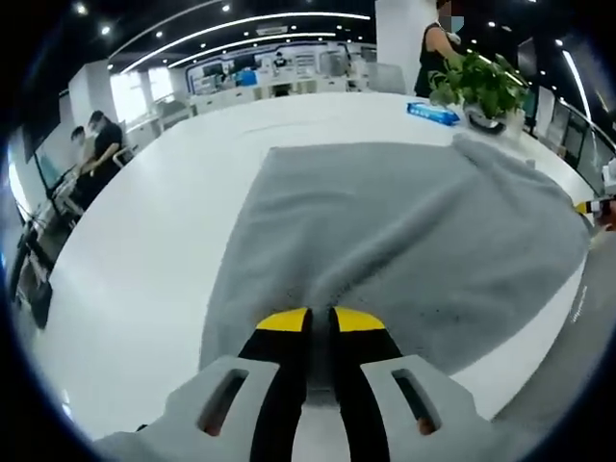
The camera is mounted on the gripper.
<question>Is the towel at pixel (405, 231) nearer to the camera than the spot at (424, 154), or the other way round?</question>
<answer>The towel at pixel (405, 231)</answer>
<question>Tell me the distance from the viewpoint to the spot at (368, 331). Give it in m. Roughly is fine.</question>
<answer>~0.08 metres</answer>
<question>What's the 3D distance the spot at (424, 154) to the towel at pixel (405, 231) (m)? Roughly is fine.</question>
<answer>~0.18 metres</answer>
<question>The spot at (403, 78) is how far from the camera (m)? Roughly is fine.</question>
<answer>~1.80 metres</answer>
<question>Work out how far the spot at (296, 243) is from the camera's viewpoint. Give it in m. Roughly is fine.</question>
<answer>~0.16 metres</answer>
